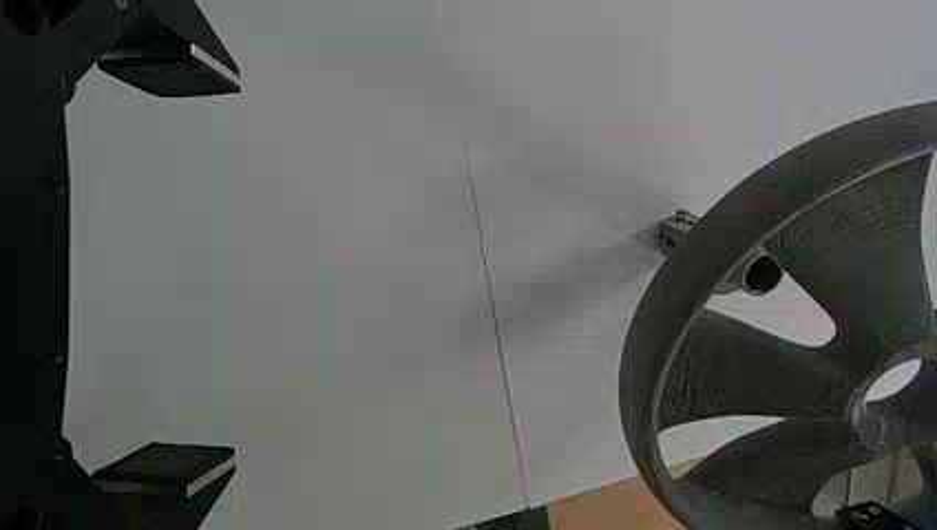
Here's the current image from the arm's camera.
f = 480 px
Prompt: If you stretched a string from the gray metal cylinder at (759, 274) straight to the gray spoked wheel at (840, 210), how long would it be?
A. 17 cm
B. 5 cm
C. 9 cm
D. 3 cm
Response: A

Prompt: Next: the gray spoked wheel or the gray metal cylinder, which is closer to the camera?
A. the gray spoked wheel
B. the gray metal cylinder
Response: A

